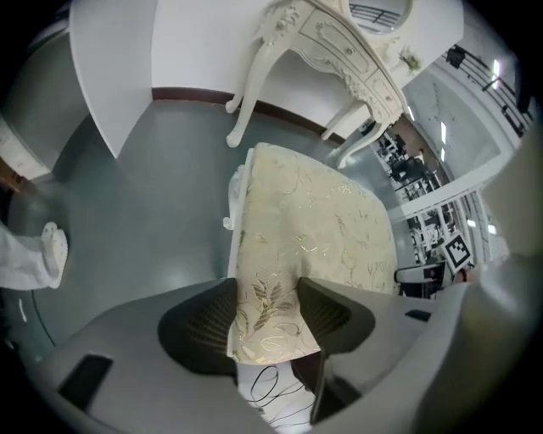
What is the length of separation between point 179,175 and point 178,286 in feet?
1.556

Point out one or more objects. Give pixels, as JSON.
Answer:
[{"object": "white carved dressing table", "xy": [340, 41]}]

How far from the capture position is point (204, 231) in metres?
0.493

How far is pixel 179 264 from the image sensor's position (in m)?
0.414

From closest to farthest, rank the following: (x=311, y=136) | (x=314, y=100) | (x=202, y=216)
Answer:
1. (x=202, y=216)
2. (x=314, y=100)
3. (x=311, y=136)

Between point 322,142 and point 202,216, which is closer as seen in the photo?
point 202,216

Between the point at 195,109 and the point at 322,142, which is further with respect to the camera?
the point at 322,142

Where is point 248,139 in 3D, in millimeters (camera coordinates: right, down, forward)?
(-146, -501, 745)

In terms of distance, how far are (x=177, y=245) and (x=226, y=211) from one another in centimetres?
24.9

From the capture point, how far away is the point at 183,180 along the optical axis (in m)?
0.507

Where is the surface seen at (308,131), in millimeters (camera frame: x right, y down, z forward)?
(373, -849, 1110)

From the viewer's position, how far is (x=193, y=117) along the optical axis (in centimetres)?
62.0

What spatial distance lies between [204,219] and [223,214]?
9.0cm

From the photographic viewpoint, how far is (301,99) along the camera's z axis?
30.84 inches

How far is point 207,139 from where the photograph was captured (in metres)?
0.617

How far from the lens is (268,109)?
845 mm

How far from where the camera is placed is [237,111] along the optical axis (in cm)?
80.4

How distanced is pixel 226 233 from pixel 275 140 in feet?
2.426
